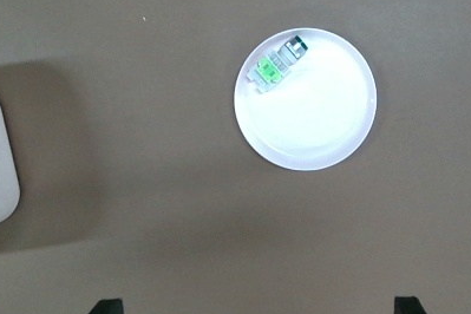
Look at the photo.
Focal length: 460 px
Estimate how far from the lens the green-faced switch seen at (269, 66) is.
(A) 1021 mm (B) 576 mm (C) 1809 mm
B
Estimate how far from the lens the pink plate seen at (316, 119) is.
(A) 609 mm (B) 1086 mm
A
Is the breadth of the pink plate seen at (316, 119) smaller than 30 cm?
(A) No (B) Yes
B
